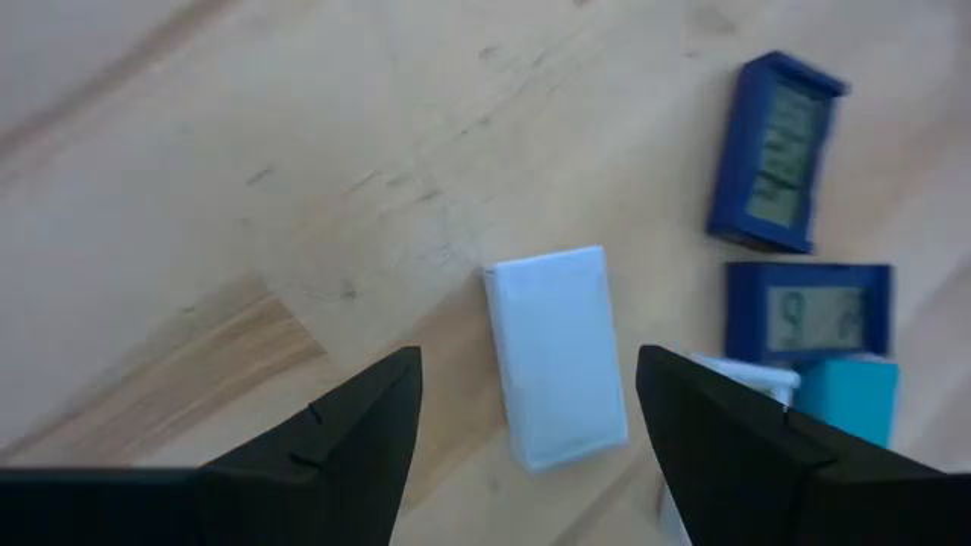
What is the current distance between the fingertips and the teal block at [847, 392]? Answer in inches.
=> 5.4 in
Euclidean distance, fingertips → the white block at [548, 290]? Answer in inches.
=> 1.4 in
